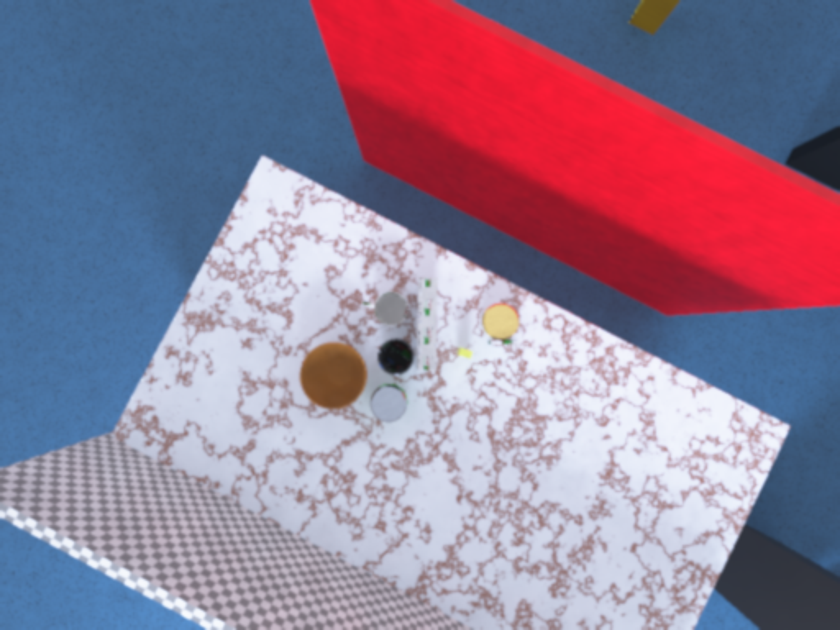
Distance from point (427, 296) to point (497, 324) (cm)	18
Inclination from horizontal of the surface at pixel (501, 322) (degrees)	0
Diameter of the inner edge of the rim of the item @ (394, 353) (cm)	7
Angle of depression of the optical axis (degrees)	88
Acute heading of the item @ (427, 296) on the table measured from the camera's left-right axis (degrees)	89
